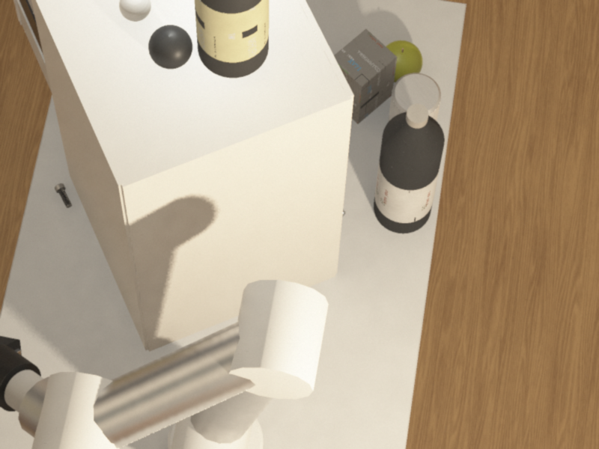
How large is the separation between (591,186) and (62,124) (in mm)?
1546

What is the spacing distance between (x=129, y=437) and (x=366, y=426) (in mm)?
555

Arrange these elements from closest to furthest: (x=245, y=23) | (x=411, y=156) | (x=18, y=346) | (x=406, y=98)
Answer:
(x=245, y=23) → (x=18, y=346) → (x=411, y=156) → (x=406, y=98)

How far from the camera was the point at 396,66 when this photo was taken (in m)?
2.897

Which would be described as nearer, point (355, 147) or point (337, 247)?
point (337, 247)

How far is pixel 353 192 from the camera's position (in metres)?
2.869

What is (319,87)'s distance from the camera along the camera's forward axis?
229.7 cm

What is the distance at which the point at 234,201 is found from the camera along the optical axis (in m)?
2.414

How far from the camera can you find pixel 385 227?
284.1 centimetres

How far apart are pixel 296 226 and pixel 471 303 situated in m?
1.256

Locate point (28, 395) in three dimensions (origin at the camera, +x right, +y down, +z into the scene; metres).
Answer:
(-0.330, 0.208, 2.291)

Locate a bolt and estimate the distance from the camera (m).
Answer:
(63, 194), 2.846 m

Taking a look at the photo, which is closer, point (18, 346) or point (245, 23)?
point (245, 23)

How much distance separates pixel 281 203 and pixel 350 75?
1.291 feet

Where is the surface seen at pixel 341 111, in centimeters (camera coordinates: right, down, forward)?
(5.1, -13.9, 230.9)

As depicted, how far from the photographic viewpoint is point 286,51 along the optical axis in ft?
7.600

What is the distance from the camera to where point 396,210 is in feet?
9.093

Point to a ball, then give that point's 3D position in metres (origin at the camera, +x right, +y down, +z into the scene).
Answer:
(170, 46), at (-0.155, -0.213, 2.258)

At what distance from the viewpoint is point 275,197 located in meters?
2.457
